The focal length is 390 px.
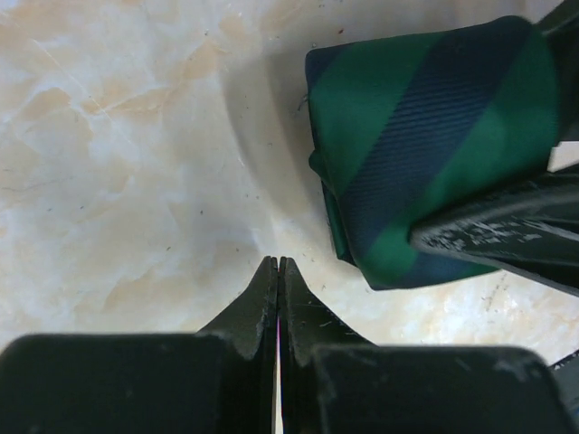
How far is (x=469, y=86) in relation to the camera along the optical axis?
10.6cm

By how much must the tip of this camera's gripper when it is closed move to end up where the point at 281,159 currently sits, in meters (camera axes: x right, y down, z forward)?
(0.001, -0.042, 0.005)

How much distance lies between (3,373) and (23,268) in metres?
0.12

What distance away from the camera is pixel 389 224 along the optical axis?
12.8 centimetres

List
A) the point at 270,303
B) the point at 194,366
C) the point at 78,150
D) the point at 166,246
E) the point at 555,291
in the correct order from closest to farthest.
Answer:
the point at 194,366 < the point at 270,303 < the point at 78,150 < the point at 166,246 < the point at 555,291

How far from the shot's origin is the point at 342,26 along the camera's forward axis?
14.7 cm

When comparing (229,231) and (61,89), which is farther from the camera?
(229,231)

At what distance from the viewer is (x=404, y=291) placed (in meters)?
0.20

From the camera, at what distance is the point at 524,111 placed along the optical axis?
0.347 feet

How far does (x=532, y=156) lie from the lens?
0.364 feet

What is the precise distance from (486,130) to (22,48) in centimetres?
13.4

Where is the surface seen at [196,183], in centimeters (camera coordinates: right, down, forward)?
(-3.4, -1.2, 14.3)

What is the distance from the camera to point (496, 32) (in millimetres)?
109

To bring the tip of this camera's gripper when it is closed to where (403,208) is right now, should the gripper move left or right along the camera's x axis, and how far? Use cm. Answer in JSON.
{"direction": "right", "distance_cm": 4.0}

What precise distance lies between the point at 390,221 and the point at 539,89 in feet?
0.18

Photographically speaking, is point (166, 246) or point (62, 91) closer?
point (62, 91)

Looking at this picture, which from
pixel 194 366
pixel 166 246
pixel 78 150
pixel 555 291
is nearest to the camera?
pixel 194 366

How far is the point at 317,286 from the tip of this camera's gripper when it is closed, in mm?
38

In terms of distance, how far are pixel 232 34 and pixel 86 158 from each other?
0.211 ft

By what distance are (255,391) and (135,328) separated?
4.65 inches

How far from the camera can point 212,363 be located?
0.106 feet

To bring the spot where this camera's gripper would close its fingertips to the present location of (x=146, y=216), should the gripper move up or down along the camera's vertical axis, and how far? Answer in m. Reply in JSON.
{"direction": "up", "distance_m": 0.019}

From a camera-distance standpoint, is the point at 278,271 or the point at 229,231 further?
the point at 229,231

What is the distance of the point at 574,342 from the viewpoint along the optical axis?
11.58 inches

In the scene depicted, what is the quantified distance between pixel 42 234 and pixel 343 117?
105mm

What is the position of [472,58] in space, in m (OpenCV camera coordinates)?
(0.050, -0.043, 0.106)

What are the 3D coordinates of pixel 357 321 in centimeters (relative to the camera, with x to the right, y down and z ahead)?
(3.4, 5.3, 19.9)
